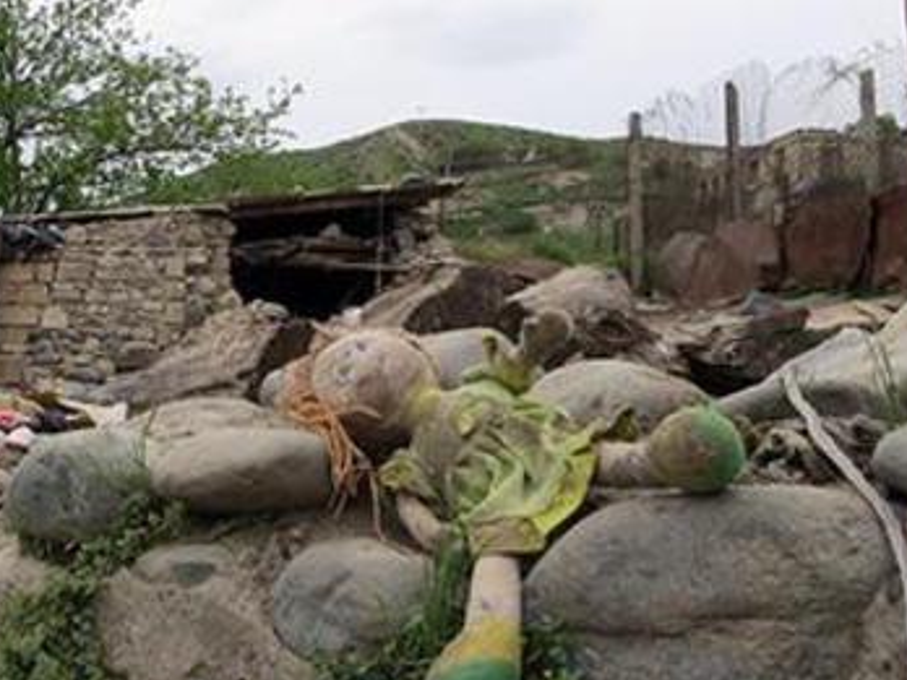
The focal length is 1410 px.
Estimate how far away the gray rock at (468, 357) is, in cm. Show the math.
Edge pixels: (438, 378), (510, 340)
Actual size ≈ 15.6 cm
Size in pixels = sqrt((510 - 438)^2 + (378 - 340)^2) = 81 px
Depth = focal length * actual size / size in pixels = 1410 * 15.6 / 81 = 271.6 cm
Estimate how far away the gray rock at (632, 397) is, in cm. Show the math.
Edge pixels: (533, 384), (708, 401)
Actual size ≈ 28.6 cm
Size in pixels = sqrt((708 - 533)^2 + (401 - 384)^2) = 176 px
Depth = focal length * actual size / size in pixels = 1410 * 28.6 / 176 = 229.1 cm
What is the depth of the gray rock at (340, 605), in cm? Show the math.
Edge pixels: (270, 590), (427, 589)
Actual size ≈ 23.1 cm
Size in pixels = sqrt((427 - 270)^2 + (590 - 589)^2) = 157 px
Depth = focal length * actual size / size in pixels = 1410 * 23.1 / 157 = 207.5 cm
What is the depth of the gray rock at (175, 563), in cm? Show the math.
Edge pixels: (130, 567), (232, 564)
Actual size ≈ 17.2 cm
Size in pixels = sqrt((232 - 130)^2 + (567 - 564)^2) = 102 px
Depth = focal length * actual size / size in pixels = 1410 * 17.2 / 102 = 237.8 cm
